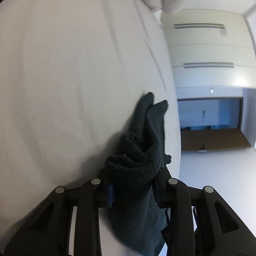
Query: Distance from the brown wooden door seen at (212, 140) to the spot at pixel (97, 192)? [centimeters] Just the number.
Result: 275.9
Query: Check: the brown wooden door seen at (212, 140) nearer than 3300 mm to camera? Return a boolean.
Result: True
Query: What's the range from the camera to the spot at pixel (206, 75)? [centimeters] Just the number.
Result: 164.2
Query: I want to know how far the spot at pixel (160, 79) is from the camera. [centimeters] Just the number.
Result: 46.0
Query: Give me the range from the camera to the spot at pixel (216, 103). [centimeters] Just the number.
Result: 243.0
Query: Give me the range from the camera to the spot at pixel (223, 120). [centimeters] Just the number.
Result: 250.5
